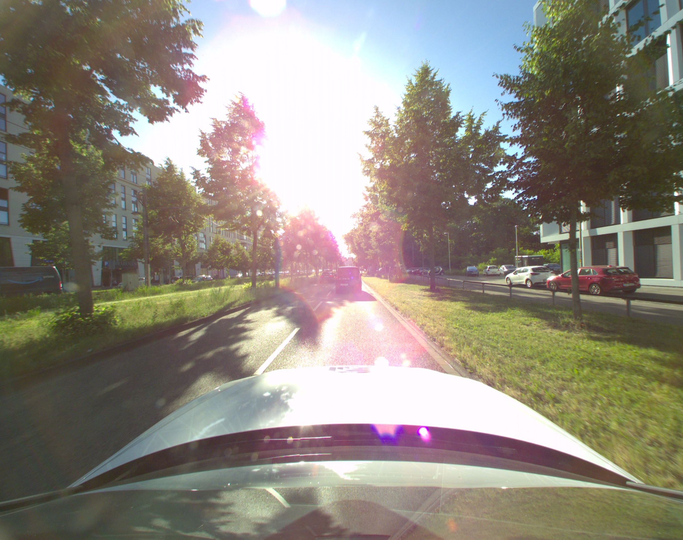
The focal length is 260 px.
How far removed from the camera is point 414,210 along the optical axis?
13.3 metres

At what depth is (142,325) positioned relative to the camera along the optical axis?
21.2 ft

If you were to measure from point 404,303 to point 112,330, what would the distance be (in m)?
9.31

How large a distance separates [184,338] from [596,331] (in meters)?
9.07

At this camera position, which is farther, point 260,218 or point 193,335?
point 260,218

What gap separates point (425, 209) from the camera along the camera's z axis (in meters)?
13.1

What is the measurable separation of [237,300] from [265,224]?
6.43m

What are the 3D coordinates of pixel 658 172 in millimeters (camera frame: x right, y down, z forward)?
(5642, -1716, 4622)

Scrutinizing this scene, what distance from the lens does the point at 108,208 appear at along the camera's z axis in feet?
52.2

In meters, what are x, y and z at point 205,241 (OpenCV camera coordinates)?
(-41.20, -7.91, 74.71)

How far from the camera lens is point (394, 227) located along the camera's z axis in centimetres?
2362

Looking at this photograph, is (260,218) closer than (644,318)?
No

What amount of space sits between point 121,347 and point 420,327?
6496mm

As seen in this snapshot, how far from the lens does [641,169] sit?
4.59m

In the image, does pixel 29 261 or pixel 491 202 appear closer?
pixel 491 202

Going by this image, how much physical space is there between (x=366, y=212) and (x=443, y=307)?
808 cm

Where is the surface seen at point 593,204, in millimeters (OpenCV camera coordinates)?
(6261, -1593, 6477)

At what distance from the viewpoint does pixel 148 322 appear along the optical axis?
262 inches

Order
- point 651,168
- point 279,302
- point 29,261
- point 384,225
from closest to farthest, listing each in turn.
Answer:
point 651,168 → point 279,302 → point 384,225 → point 29,261

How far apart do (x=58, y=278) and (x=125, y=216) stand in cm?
3472

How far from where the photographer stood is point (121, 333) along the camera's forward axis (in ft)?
18.1

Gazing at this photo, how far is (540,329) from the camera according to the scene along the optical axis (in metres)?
5.77

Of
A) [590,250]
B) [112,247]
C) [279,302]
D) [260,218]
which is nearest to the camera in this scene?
[279,302]
